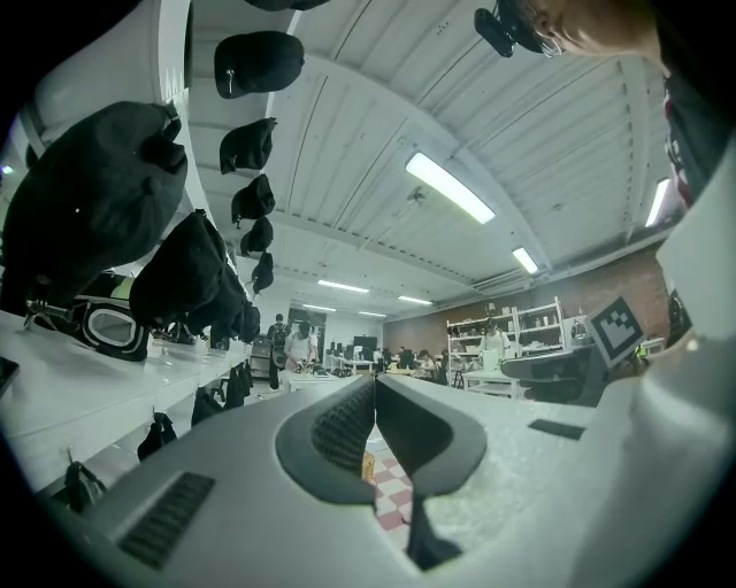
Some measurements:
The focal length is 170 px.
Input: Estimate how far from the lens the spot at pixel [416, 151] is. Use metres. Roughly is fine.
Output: I'd say 1.09 m.
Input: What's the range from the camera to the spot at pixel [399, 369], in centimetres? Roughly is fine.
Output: It's about 346 cm away.
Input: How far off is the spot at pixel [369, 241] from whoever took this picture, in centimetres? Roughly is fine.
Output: It's about 282 cm away.
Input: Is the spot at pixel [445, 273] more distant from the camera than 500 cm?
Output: no
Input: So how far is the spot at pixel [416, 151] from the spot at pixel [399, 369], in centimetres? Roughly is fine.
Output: It's about 366 cm.
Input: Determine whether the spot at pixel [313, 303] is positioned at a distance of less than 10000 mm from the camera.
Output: yes
